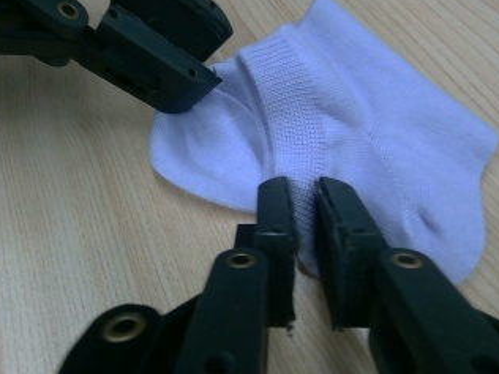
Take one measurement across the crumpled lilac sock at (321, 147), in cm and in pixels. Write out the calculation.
Actual span ≈ 10.3 cm
Endpoints: (217, 63), (471, 269)
Apparent span = sqrt((471 - 217)^2 + (269 - 63)^2) = 327 px
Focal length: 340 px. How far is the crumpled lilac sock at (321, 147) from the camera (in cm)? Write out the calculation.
Distance from the camera = focal length * actual span / apparent span = 340 * 10.3 / 327 = 10.7 cm
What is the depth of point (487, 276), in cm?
10.0
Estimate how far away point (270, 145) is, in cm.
9.7
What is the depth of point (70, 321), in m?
0.105
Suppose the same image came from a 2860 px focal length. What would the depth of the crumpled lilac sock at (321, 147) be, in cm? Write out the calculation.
Distance from the camera = focal length * actual span / apparent span = 2860 * 10.3 / 327 = 90.1 cm
